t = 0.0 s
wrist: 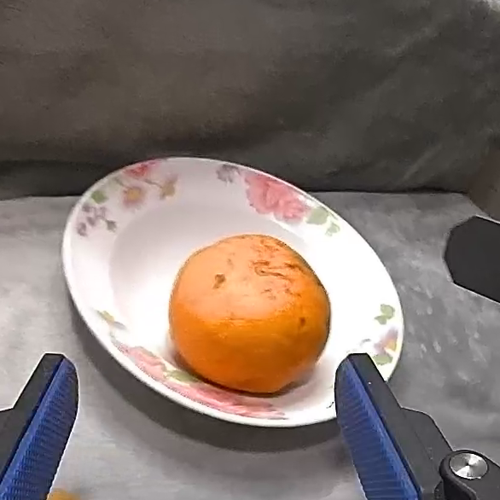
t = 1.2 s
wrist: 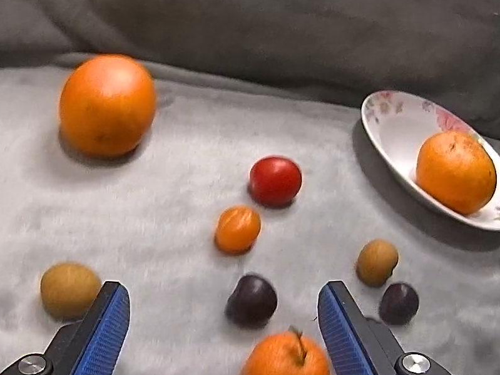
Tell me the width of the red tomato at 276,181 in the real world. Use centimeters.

3.3

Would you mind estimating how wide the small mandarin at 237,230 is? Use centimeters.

2.3

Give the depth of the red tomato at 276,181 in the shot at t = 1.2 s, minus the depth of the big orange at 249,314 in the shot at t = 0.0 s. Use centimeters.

3.3

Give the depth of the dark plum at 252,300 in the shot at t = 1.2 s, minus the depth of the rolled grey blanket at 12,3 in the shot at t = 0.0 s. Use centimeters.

-4.1

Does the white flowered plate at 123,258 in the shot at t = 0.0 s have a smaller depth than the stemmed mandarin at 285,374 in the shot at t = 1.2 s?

No.

